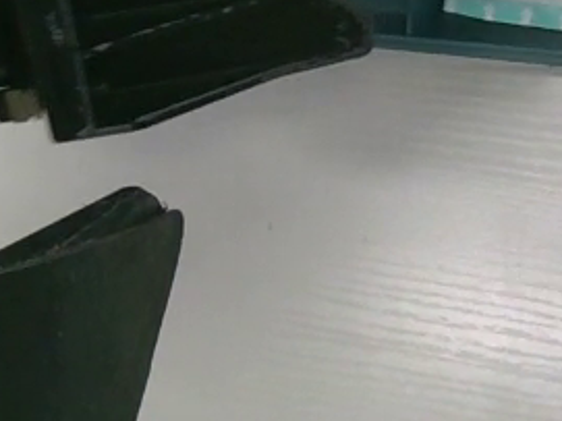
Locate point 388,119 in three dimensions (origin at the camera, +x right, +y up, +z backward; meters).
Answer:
(0.041, 0.034, -0.337)

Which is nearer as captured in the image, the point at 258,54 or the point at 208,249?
the point at 258,54

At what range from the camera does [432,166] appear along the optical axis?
329mm

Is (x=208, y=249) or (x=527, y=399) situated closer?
(x=527, y=399)

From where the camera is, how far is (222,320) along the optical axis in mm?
390

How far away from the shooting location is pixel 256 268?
0.38 metres

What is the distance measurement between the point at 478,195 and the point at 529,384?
0.227 feet

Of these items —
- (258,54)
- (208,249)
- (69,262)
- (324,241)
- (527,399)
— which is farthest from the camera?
(208,249)

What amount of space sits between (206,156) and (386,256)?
92 mm

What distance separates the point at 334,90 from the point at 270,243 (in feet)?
0.23

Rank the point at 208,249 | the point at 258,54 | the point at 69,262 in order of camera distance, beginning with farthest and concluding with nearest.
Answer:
the point at 208,249 → the point at 258,54 → the point at 69,262

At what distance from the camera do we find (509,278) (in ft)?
1.04

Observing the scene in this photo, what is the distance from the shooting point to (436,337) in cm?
33.6

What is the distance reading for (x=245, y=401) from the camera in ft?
1.27

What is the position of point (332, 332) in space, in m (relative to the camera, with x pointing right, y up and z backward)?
(0.022, -0.047, -0.361)

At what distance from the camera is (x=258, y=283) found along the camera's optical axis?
0.38 m

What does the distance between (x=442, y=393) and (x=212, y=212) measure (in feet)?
0.40

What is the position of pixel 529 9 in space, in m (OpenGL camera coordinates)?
(0.086, 0.069, -0.297)

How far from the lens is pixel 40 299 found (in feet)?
0.35

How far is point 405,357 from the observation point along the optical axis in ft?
1.13

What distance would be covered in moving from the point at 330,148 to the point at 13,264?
24.8cm
